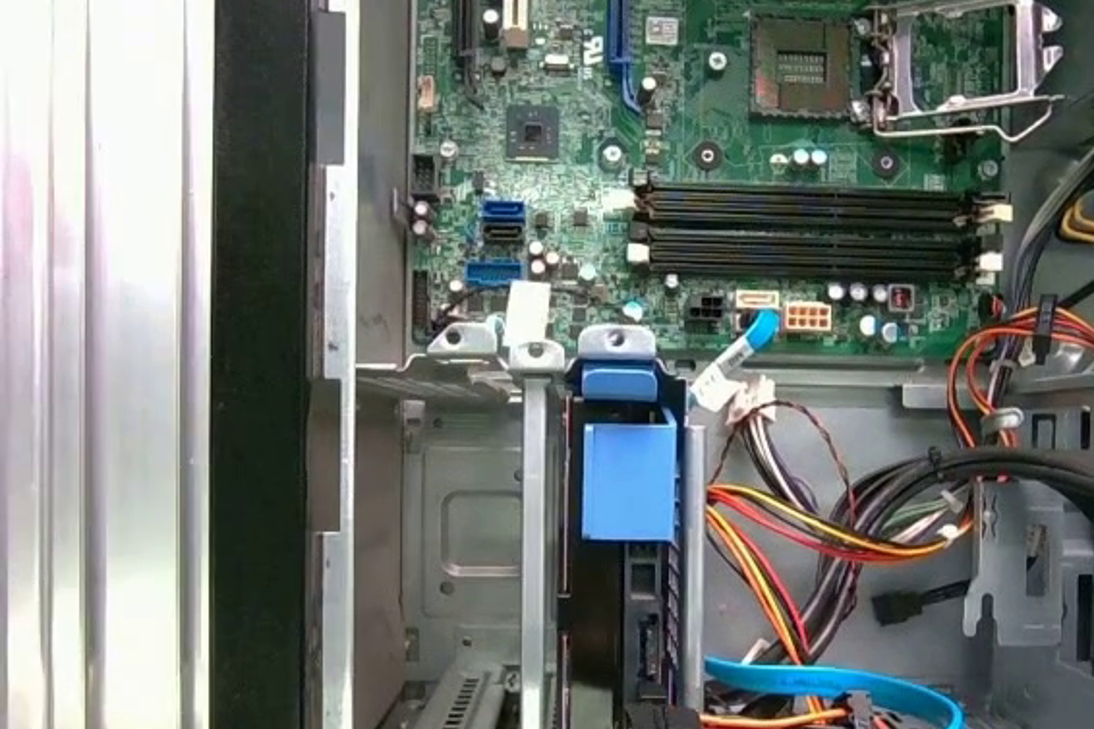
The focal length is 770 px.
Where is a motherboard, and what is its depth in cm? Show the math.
Location: (646, 142)
Opposite edges: (412, 164), (1002, 164)
Apparent size = 1002 - 412 = 590 px
Physical size: about 24.3 cm
Distance from the camera = focal length * physical size / apparent size = 770 * 24.3 / 590 = 31.7 cm
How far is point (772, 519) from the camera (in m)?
0.258
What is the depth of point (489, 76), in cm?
30.8
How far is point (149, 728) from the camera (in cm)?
32.3
